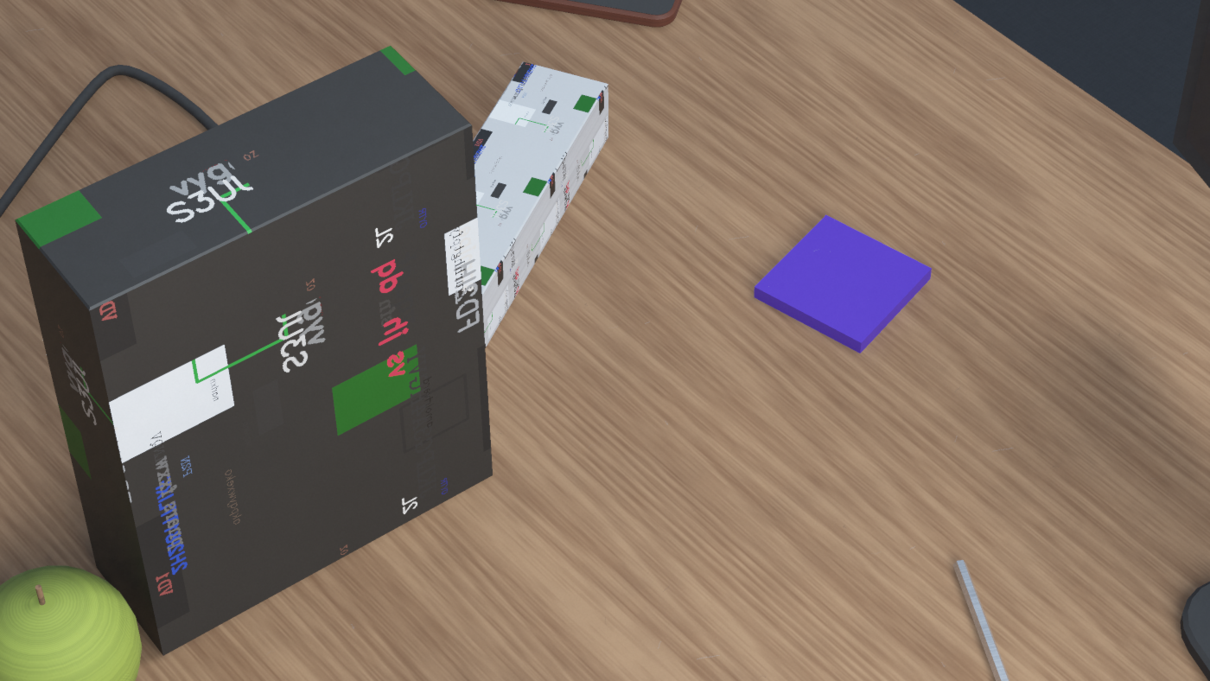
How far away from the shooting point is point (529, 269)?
129.4 centimetres

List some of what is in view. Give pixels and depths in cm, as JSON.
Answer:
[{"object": "box", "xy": [268, 342], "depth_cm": 106.0}]

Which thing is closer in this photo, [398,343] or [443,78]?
[398,343]

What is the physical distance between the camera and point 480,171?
4.236 feet

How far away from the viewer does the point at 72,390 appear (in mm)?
1066

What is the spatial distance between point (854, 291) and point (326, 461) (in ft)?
0.937

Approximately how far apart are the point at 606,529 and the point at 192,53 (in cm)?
38.4

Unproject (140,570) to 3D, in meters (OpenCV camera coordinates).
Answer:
(-0.190, 0.094, 1.108)

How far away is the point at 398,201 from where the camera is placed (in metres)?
1.056

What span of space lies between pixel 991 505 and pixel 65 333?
1.369ft

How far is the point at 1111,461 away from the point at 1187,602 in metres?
0.089

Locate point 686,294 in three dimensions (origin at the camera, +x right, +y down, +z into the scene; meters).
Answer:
(0.039, -0.022, 1.286)

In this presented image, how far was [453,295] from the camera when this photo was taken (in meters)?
1.113

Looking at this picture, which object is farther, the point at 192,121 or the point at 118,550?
the point at 192,121

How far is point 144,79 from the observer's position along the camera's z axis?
138.7cm

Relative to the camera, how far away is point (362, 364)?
43.49 inches

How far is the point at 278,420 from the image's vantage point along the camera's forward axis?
43.07 inches

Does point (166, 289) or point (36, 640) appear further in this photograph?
point (36, 640)
